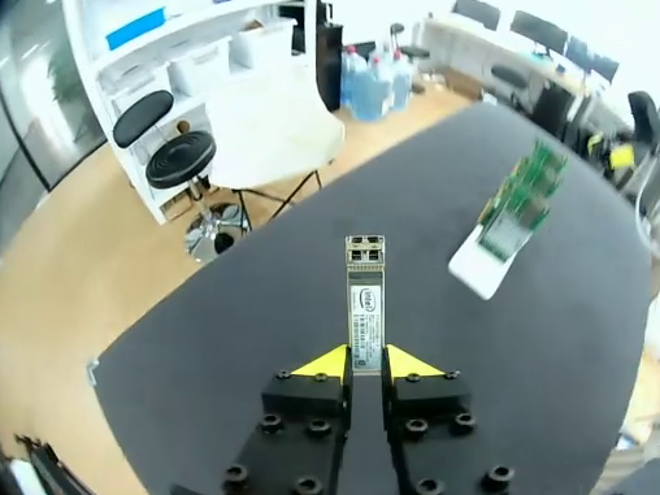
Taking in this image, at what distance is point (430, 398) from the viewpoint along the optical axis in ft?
0.218

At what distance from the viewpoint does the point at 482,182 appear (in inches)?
17.81

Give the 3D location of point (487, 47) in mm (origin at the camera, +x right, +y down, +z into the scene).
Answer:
(1711, -2324, 2108)

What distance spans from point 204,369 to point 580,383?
51.8cm

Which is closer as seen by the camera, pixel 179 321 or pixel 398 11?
pixel 179 321

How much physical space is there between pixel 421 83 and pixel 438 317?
2.858m

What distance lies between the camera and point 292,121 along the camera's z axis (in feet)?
3.694

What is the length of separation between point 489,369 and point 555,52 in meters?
3.026

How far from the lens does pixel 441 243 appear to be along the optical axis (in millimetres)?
379

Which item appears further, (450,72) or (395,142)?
(450,72)

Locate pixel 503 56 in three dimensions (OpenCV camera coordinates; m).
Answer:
(1.830, -2.147, 2.010)

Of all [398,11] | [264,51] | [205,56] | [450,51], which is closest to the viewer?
[205,56]

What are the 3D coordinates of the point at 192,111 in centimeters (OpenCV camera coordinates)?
(-70.7, -66.6, 112.1)

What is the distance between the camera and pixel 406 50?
6.244ft

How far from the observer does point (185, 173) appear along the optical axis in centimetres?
84.4

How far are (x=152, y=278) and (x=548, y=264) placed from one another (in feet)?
5.104

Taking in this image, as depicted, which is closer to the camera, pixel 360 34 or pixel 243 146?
pixel 243 146

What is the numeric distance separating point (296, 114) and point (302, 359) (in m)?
1.099

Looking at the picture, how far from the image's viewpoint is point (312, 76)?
3.481 ft

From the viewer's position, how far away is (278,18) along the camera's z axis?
1.131 m

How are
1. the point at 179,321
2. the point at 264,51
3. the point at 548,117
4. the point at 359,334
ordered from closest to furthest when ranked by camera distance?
1. the point at 359,334
2. the point at 179,321
3. the point at 264,51
4. the point at 548,117

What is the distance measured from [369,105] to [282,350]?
1923 millimetres

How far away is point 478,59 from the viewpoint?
231.0cm
